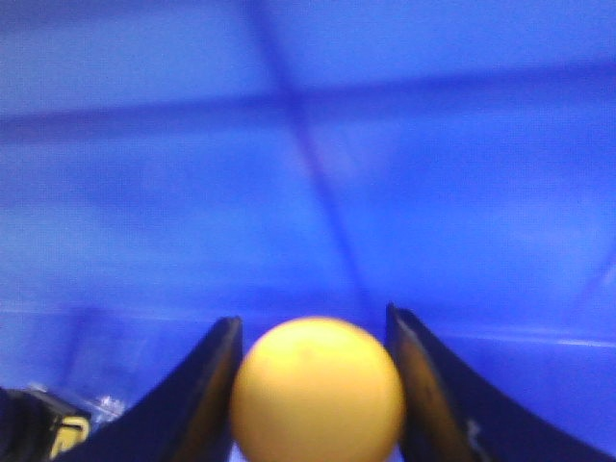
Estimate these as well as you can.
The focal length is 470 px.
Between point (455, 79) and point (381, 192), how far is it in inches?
1.3
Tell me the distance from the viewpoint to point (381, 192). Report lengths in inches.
3.9
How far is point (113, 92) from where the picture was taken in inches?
3.2
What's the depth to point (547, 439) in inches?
2.6
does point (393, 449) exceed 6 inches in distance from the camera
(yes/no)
No.
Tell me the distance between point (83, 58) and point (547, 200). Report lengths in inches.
3.4
